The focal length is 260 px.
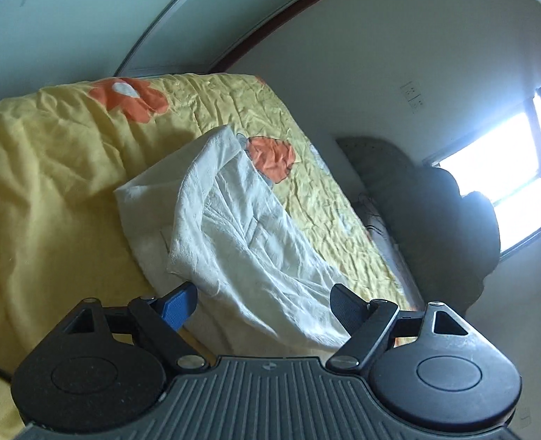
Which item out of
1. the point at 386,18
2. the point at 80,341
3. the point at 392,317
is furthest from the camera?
the point at 386,18

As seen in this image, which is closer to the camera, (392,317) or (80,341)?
(80,341)

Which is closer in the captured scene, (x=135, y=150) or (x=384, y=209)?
(x=135, y=150)

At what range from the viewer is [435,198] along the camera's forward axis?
4.583 feet

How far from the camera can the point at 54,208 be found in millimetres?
124

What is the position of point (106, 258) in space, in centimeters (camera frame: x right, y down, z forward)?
(-10.9, 2.5, 14.8)

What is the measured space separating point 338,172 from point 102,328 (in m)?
1.536

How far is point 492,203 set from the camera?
128.1 centimetres

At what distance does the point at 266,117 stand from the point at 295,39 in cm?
102.8

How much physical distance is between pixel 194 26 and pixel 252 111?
2.042 ft

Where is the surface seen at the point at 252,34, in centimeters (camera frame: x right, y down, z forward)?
(-9.4, -102.4, 118.2)

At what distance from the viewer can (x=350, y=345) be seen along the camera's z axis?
6.9 centimetres

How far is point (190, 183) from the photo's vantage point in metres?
0.177

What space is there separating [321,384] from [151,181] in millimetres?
181

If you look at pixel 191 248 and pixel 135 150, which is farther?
pixel 135 150

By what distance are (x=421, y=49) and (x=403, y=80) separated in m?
0.237

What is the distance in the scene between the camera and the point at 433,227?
1486mm

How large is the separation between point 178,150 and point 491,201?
198.8cm

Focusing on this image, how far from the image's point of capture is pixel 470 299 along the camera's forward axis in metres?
1.672

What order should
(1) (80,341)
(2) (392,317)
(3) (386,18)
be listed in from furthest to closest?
(3) (386,18) → (2) (392,317) → (1) (80,341)

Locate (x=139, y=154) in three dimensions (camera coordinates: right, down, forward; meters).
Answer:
(-0.115, -0.058, 0.205)

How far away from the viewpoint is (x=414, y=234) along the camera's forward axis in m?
1.543

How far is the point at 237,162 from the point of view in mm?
278
